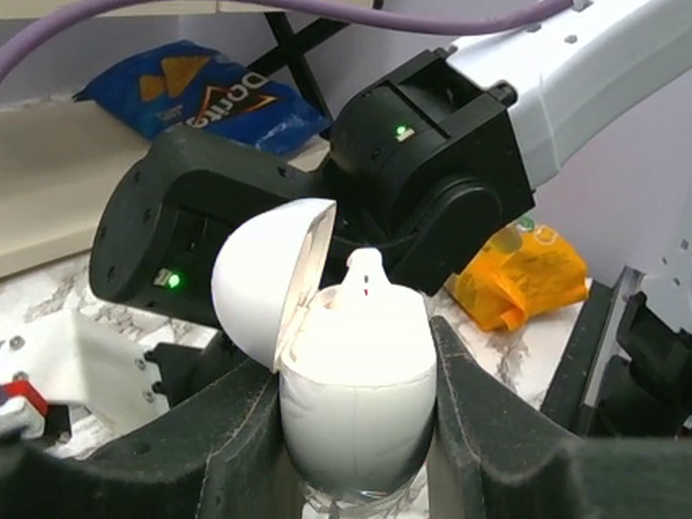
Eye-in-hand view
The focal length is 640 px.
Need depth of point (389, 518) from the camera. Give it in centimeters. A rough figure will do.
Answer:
43 cm
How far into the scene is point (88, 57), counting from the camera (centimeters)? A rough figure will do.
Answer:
83 cm
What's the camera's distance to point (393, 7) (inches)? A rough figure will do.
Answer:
31 in
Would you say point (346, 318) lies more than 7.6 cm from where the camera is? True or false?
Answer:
true
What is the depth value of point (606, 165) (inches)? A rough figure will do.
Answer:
30 in
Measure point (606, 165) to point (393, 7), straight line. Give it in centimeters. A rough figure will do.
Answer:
33 cm
